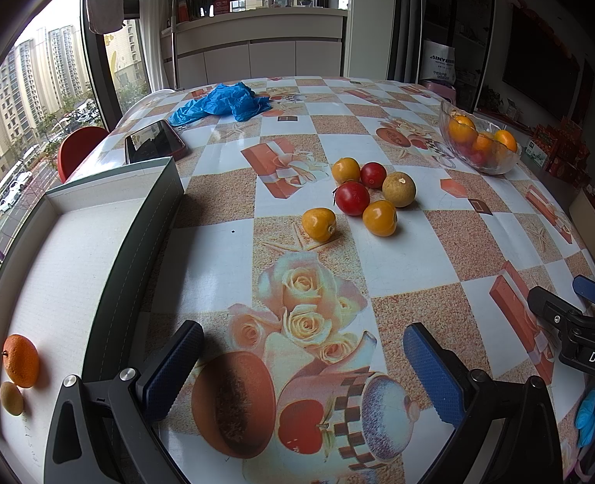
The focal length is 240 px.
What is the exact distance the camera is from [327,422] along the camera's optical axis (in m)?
0.082

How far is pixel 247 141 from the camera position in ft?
0.784

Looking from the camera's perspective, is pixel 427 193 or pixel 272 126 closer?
pixel 427 193

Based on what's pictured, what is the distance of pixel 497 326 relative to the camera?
0.103 m

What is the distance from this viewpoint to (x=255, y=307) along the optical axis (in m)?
0.120

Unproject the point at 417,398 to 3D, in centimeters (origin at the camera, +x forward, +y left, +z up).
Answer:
(8.5, -5.7, -7.4)

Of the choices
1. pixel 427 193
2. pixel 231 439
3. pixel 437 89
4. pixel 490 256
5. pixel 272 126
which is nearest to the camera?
pixel 231 439

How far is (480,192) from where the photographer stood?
192 mm

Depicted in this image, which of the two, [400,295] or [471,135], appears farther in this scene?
[471,135]

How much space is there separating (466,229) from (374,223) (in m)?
0.088

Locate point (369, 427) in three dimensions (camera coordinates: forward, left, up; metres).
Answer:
(0.079, -0.032, -0.082)

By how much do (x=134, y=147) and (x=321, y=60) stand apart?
143.4 centimetres

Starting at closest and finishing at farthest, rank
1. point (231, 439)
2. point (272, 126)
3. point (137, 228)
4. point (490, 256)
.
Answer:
point (231, 439) → point (137, 228) → point (490, 256) → point (272, 126)

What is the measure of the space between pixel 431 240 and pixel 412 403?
107 millimetres

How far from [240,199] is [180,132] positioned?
7.88 inches

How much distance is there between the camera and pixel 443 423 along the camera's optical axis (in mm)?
74

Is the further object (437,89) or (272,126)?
(437,89)

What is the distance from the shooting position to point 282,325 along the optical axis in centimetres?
11.3

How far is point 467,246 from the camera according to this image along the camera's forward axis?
0.144 m

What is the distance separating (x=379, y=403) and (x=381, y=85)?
0.600m

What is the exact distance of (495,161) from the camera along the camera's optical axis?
0.623 feet

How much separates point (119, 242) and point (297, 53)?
154.2 cm

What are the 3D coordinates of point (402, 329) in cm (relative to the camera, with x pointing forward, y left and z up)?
(11.0, -5.4, -4.5)
